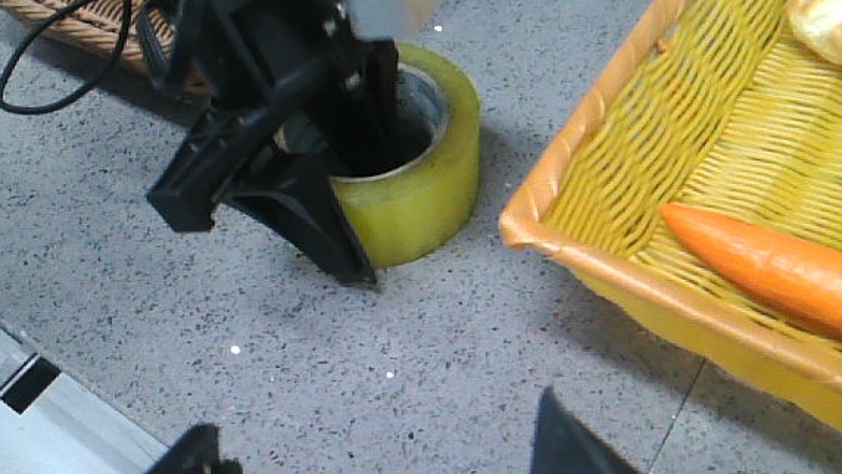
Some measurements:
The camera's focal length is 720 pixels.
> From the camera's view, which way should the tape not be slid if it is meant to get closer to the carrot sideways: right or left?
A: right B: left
B: left
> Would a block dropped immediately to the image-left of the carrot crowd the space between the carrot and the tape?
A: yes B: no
A: yes
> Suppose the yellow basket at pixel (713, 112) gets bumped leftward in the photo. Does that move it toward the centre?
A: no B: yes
B: yes
